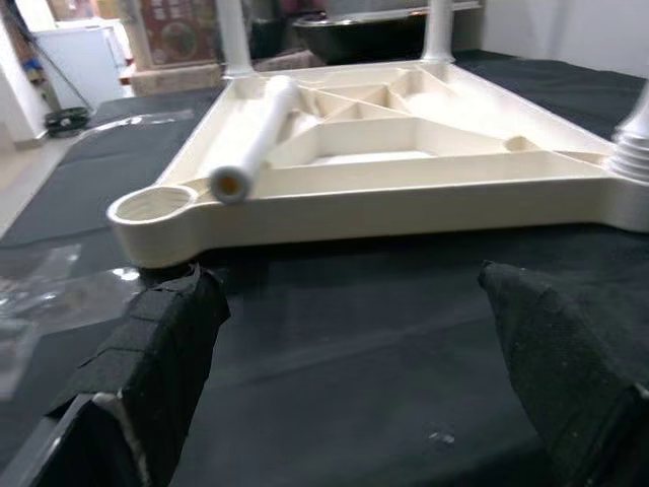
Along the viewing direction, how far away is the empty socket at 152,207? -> 0.267m
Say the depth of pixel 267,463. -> 0.147m
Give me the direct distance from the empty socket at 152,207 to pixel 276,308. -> 0.116m
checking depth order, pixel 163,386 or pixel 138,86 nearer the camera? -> Pixel 163,386
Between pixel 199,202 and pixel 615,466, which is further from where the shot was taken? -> Pixel 199,202
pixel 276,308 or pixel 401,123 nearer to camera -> Pixel 276,308
